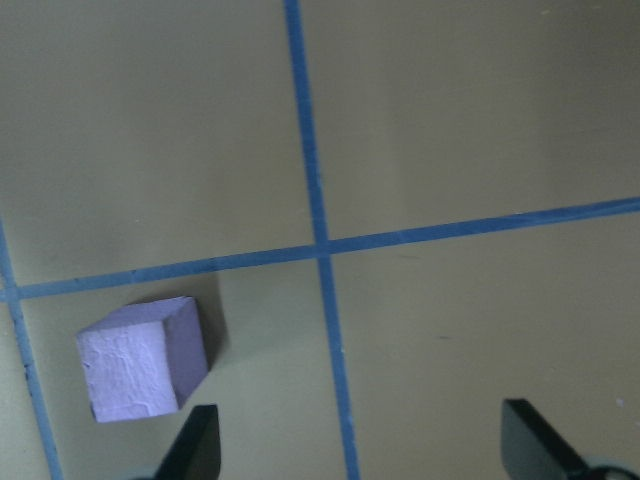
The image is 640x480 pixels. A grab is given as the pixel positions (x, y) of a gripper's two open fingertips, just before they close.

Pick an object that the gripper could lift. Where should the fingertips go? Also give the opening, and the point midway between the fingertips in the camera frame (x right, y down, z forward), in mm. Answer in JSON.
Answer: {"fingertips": [[96, 307], [201, 399]], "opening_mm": 89, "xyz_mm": [-112, 74, 297]}

